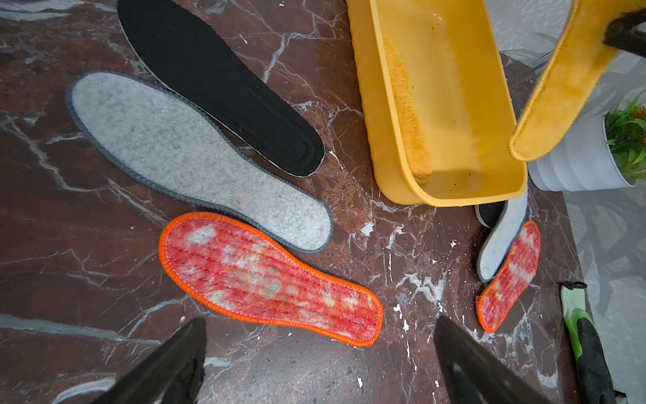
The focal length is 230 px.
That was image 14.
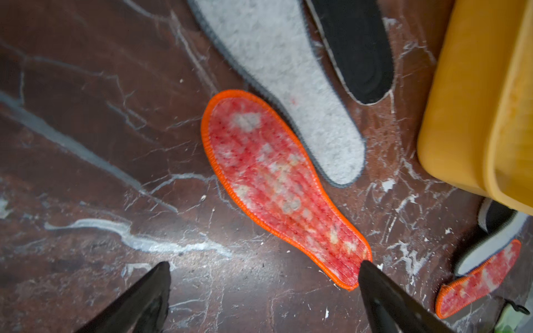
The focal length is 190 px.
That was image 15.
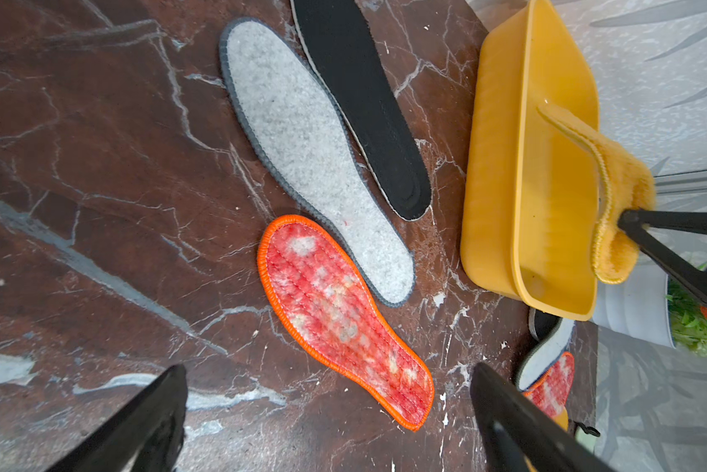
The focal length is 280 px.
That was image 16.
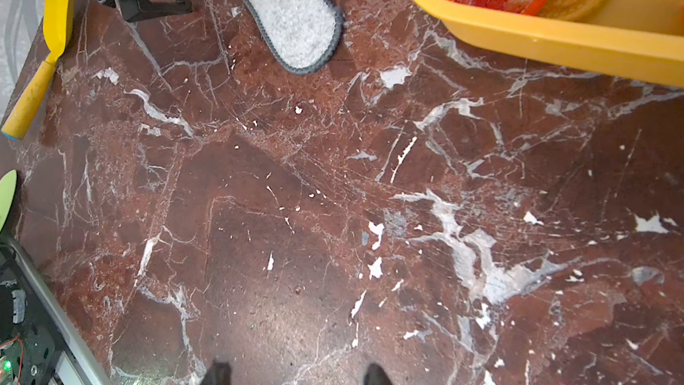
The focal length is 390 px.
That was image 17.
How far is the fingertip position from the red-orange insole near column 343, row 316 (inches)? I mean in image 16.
About 5.6 inches.
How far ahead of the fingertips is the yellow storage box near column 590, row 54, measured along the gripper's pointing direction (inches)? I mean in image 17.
About 4.2 inches.
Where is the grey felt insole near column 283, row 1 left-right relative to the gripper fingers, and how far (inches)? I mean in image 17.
0.4 inches left.
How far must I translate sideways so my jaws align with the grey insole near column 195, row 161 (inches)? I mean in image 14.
4.6 inches left.
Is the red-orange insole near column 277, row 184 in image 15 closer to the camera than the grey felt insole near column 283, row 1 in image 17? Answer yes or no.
Yes.
